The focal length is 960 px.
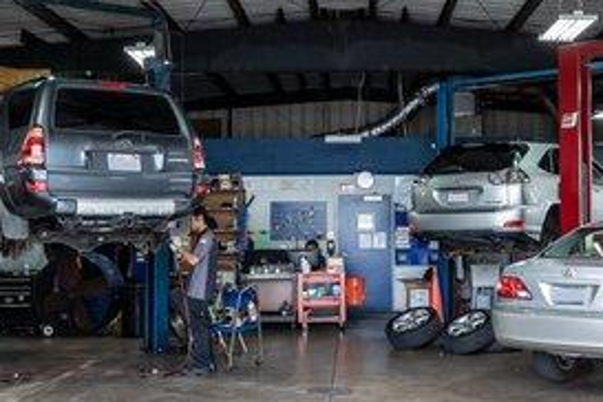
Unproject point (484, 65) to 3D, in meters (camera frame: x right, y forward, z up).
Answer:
(2.65, 13.71, 1.96)

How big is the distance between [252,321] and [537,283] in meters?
4.61

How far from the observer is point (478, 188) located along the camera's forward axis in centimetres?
1078

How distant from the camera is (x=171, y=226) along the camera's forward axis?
7.92 m

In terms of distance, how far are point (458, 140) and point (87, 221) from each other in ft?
25.1

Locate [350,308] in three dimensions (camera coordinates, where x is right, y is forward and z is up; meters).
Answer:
(0.74, 14.56, -1.62)

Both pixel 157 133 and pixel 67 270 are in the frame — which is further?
pixel 67 270

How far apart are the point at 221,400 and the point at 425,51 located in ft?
24.2

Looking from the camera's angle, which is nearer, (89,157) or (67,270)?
(89,157)

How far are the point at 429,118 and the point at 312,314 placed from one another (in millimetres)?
8344

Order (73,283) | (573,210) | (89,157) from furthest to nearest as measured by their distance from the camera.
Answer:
(73,283)
(573,210)
(89,157)

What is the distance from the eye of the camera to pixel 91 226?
23.8ft

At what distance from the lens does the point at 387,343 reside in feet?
38.4

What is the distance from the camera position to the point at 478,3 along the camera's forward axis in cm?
1243

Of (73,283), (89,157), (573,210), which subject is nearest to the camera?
(89,157)

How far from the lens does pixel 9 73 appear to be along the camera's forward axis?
36.5ft

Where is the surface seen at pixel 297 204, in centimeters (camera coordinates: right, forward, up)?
(-6, 1507, -5)

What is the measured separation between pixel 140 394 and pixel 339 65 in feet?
22.5

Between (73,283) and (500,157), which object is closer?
(500,157)

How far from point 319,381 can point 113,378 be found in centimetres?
195

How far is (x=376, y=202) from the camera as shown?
584 inches

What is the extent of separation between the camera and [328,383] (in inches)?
344

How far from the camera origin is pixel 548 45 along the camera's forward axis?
45.1ft
